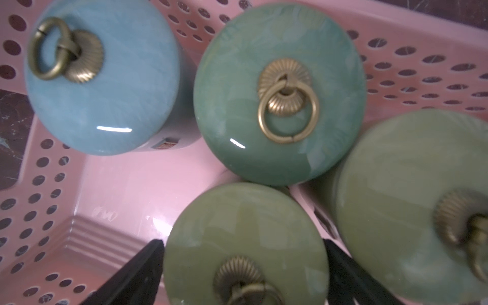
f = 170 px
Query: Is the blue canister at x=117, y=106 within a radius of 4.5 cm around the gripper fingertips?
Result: no
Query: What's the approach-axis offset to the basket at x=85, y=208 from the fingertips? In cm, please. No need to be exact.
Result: 7
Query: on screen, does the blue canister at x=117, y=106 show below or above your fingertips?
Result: above
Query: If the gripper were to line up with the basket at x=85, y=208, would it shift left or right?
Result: left
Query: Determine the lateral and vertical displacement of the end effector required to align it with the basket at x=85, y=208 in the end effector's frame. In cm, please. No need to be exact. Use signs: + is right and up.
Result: -16, -4
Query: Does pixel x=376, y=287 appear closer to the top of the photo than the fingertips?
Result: no
